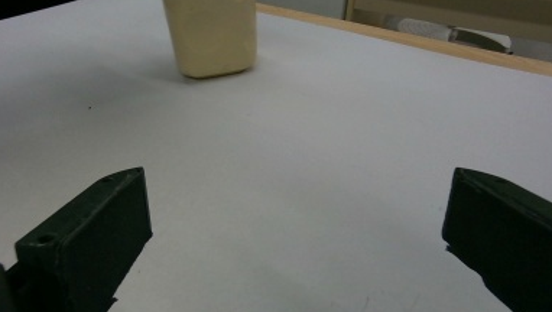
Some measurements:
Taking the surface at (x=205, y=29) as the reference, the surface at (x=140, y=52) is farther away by 91 millimetres.
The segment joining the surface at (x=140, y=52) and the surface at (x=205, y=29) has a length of 134 millimetres.
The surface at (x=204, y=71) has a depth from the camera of 303 millimetres.
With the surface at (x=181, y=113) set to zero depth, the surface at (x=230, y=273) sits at -110 millimetres.
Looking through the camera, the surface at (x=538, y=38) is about 1124 millimetres away.
